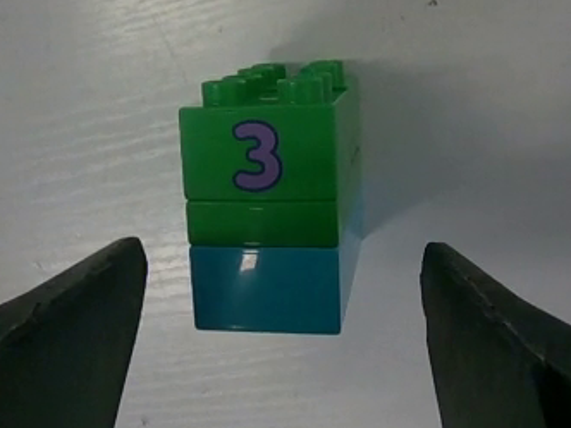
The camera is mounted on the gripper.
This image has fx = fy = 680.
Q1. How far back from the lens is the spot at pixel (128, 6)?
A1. around 7.6 in

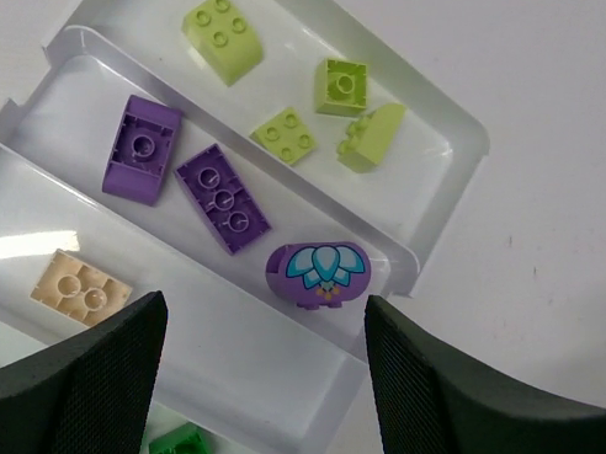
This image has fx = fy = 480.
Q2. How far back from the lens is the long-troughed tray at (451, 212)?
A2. around 13.3 in

